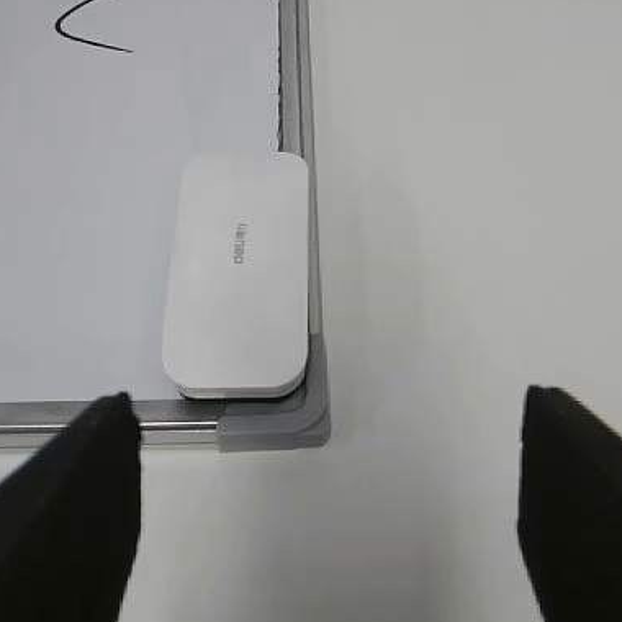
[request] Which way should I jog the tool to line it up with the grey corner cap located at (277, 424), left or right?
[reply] From what I can see, left.
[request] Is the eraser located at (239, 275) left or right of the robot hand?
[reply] Left, I think.
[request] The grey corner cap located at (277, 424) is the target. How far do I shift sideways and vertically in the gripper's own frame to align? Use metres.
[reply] Go 0.018 m left and 0.116 m down.
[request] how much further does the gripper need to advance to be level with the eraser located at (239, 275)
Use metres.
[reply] Estimated 0.217 m.
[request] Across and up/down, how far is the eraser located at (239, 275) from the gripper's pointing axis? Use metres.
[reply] Go 0.034 m left and 0.070 m down.
